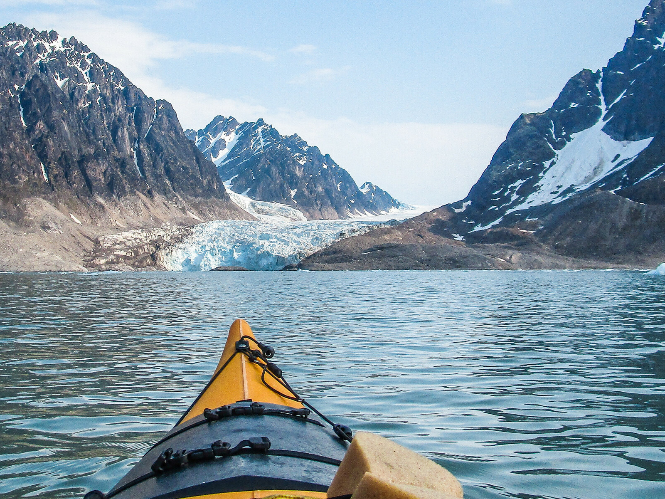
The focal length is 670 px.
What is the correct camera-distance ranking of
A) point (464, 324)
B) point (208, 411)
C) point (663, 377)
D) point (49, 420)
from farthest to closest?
1. point (464, 324)
2. point (663, 377)
3. point (49, 420)
4. point (208, 411)

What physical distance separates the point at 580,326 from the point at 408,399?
14806 mm

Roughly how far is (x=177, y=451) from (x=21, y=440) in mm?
4498

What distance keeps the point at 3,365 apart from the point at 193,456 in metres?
11.3

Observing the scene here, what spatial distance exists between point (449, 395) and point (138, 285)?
5575cm

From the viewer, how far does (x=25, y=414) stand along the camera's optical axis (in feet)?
31.2

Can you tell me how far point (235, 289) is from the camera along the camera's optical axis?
56855 millimetres

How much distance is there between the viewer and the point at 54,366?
13894 millimetres

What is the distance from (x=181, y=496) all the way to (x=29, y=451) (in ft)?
14.4

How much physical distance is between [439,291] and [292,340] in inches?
1273

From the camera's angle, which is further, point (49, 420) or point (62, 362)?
point (62, 362)

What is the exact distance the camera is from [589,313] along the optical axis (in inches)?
1198

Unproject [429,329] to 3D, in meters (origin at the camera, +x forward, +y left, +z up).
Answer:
(23.48, -3.19, -2.69)

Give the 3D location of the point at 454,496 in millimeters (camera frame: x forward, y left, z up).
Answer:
(2655, -452, -938)

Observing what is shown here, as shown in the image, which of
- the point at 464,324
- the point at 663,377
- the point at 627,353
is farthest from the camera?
the point at 464,324

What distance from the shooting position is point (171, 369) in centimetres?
1405

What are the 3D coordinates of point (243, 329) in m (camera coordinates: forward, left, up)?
(8.38, 1.12, -1.00)

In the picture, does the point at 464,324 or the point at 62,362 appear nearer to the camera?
the point at 62,362

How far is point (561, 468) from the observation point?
7.92 metres

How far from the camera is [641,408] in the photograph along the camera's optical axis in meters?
11.3

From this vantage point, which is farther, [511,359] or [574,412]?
[511,359]

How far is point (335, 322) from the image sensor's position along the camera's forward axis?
25.9 meters

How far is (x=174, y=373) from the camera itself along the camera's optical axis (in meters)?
13.5
